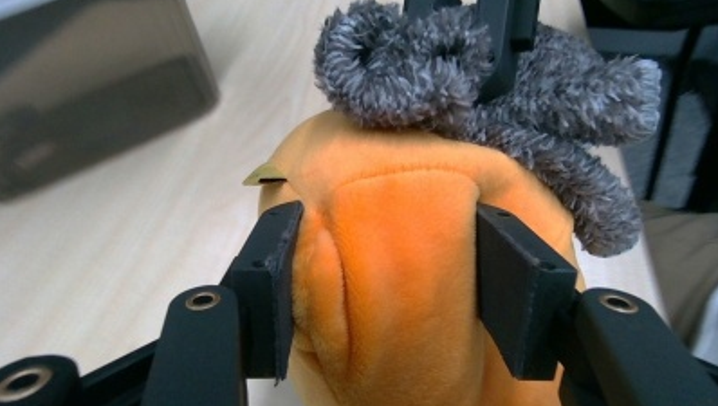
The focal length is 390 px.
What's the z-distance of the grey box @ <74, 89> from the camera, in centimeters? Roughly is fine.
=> It's roughly 26 centimeters from the lens.
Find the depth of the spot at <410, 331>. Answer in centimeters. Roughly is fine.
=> About 8 centimeters.
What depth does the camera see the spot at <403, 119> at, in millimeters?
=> About 100 millimeters from the camera.
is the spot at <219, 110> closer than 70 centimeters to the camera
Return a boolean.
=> true
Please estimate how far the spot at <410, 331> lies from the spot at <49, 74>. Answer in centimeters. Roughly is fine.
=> roughly 29 centimeters
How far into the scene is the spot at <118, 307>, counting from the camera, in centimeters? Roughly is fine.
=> 22 centimeters.
